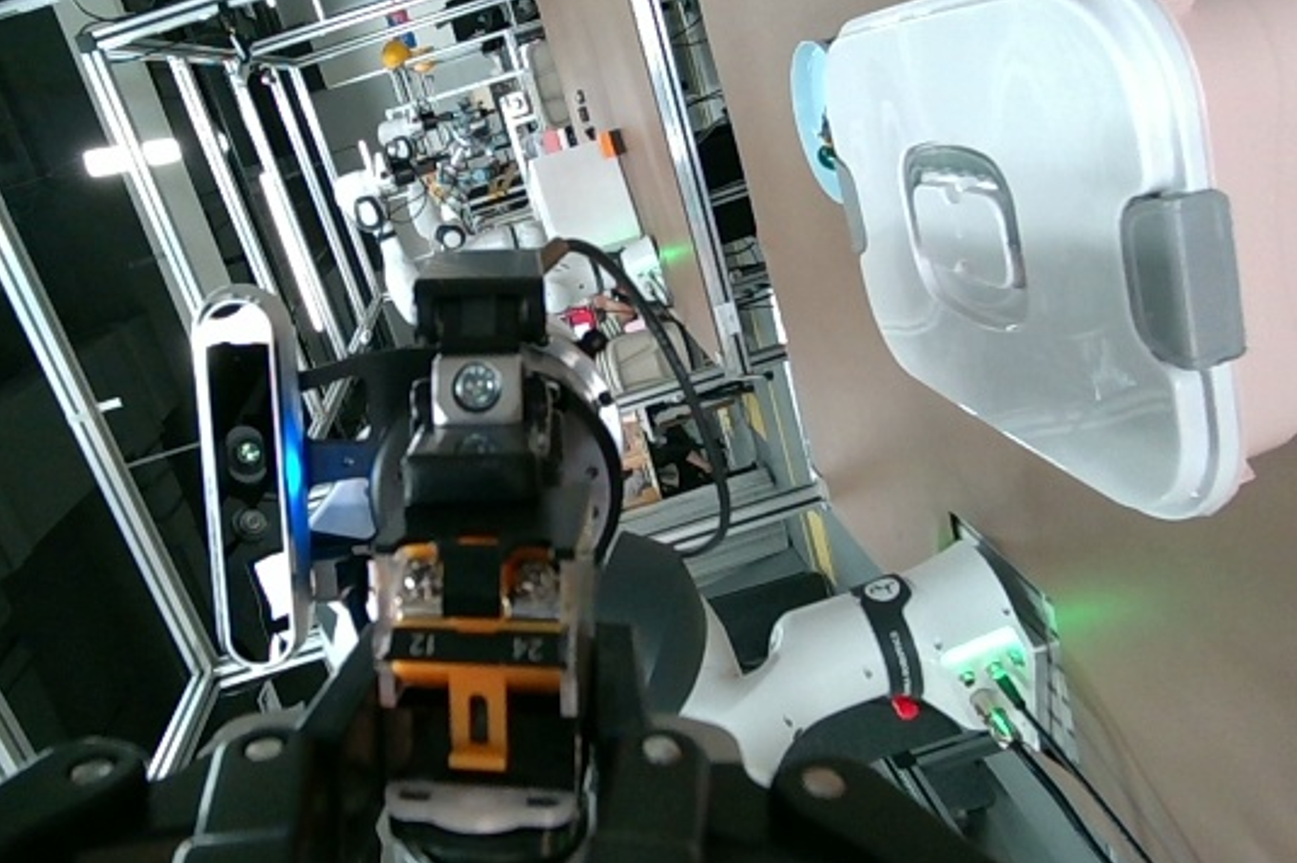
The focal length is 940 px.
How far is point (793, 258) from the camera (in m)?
1.424
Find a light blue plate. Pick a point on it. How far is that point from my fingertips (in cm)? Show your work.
Where the fingertips would meet: pixel (504, 677), depth ≈ 16.4 cm
Light blue plate: pixel (806, 71), depth ≈ 108.8 cm
Forward = object depth - fingertip depth = 108.8 - 16.4 = 92.4 cm
Right of the fingertips ≈ 29.0 cm
Down from the fingertips ≈ -36.7 cm
Straight-line distance = √(forward² + right² + down²) = √(92.4² + 29.0² + (-36.7)²) = 103.6 cm
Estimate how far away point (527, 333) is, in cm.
17.5
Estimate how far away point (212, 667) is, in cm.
169.8
